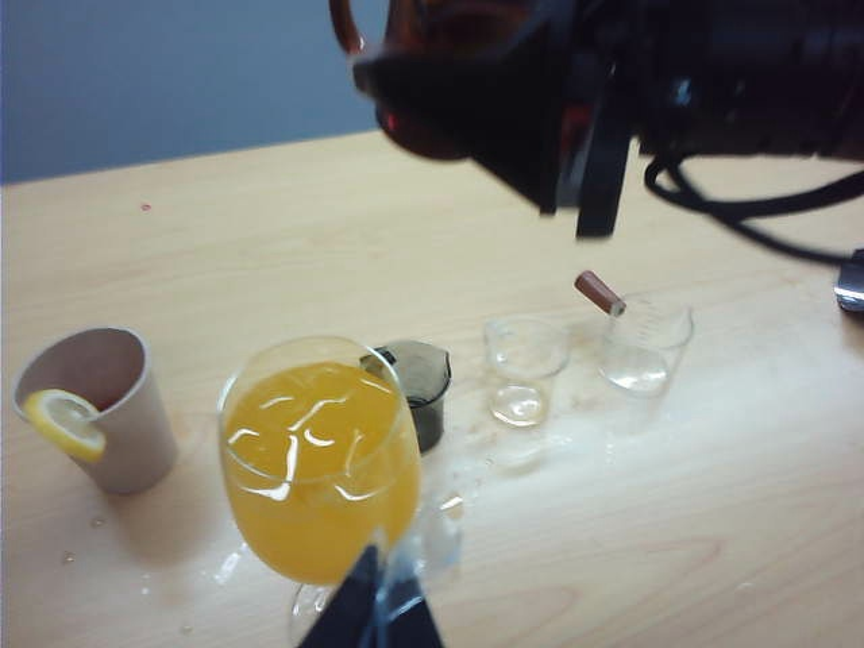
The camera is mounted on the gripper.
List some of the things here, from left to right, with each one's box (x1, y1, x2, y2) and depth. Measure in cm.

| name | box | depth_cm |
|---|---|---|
| brown cup | [14, 327, 177, 494] | 40.1 |
| lemon slice | [23, 389, 105, 463] | 32.4 |
| wine glass | [219, 336, 420, 641] | 21.8 |
| small clear glass | [485, 316, 570, 427] | 50.4 |
| small clear glass | [599, 294, 694, 397] | 51.0 |

